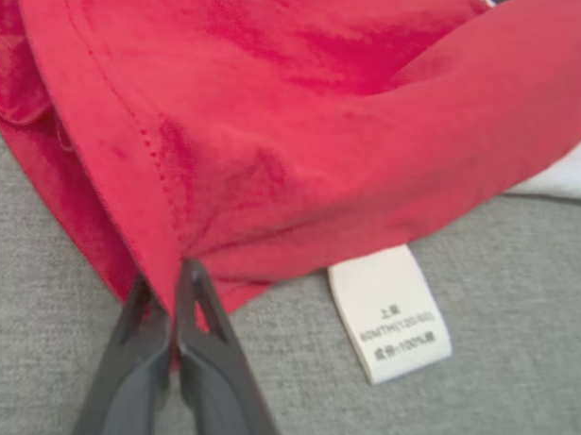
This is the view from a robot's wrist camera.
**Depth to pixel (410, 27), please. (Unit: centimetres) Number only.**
18.8

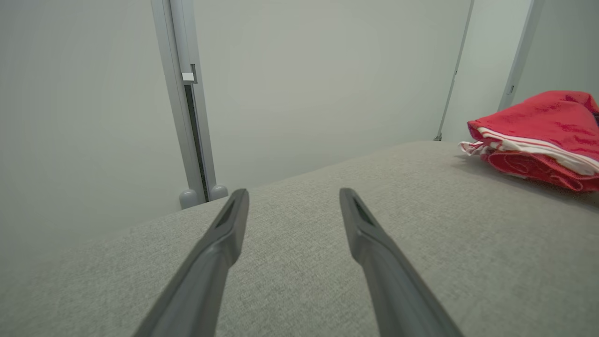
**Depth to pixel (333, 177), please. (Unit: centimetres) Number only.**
32.4

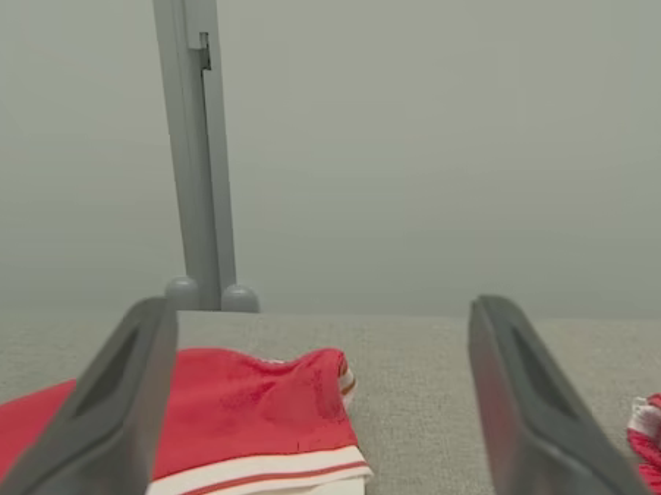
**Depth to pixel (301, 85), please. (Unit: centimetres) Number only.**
68.5

